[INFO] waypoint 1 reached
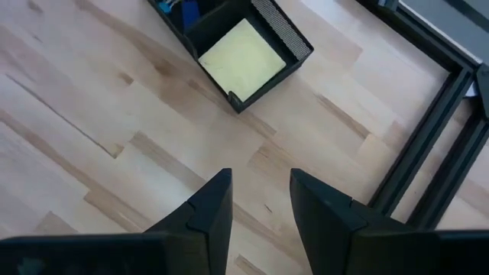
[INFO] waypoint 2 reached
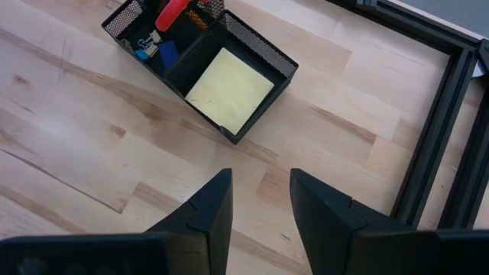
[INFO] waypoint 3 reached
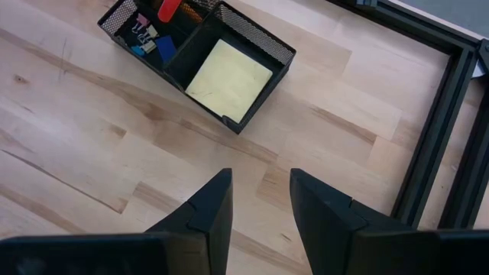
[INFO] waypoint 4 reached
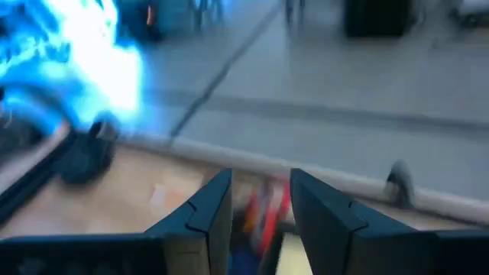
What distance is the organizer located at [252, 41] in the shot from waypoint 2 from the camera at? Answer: 28.7 cm
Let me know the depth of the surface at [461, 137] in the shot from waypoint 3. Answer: 30.3 cm
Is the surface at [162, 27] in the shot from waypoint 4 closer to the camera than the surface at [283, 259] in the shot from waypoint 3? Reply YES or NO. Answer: NO
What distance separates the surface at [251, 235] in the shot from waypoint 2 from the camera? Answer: 28.5 cm
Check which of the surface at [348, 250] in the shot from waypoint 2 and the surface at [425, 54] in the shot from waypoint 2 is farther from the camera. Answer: The surface at [425, 54] in the shot from waypoint 2
